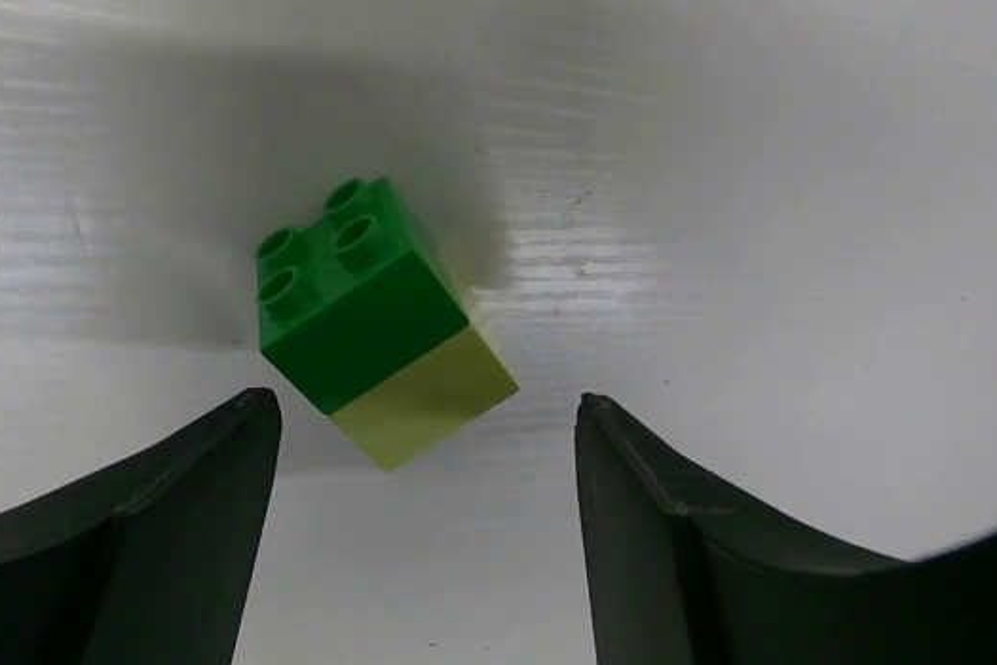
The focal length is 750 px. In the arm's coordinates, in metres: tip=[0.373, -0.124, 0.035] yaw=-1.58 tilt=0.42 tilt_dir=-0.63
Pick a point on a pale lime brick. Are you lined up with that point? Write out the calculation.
Pale lime brick: pixel (426, 396)
Spot straight below the gripper: (413, 409)
Error right in the picture ≈ 0.001 m
Error up in the picture ≈ 0.010 m
Picture right, in the arm's axes = (cos(yaw), sin(yaw)) = (cos(-1.58), sin(-1.58)) = (-0.009, -1.000)
Picture up, in the arm's axes = (-sin(yaw), cos(yaw)) = (1.000, -0.009)
Move = error right * picture right + error up * picture up = 0.001 * (-0.009, -1.000) + 0.010 * (1.000, -0.009) = (0.010, -0.001) m
Goal = tip + move = (0.373, -0.124) + (0.010, -0.001) = (0.383, -0.125) m
Distance to move = sqrt(0.010^2 + (-0.001)^2) = 0.010 m
Lined up (within 0.02 m)? 0.010 < 0.02, so yes
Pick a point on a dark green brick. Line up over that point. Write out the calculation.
Dark green brick: pixel (357, 291)
Spot straight below the gripper: (413, 409)
Error right in the picture ≈ -0.010 m
Error up in the picture ≈ 0.033 m
Picture right, in the arm's axes = (cos(yaw), sin(yaw)) = (cos(-1.58), sin(-1.58)) = (-0.009, -1.000)
Picture up, in the arm's axes = (-sin(yaw), cos(yaw)) = (1.000, -0.009)
Move = error right * picture right + error up * picture up = -0.010 * (-0.009, -1.000) + 0.033 * (1.000, -0.009) = (0.033, 0.010) m
Goal = tip + move = (0.373, -0.124) + (0.033, 0.010) = (0.406, -0.114) m
Distance to move = sqrt(0.033^2 + 0.010^2) = 0.034 m
Lined up before moving (within 0.02 m)? 0.034 >= 0.02, so no
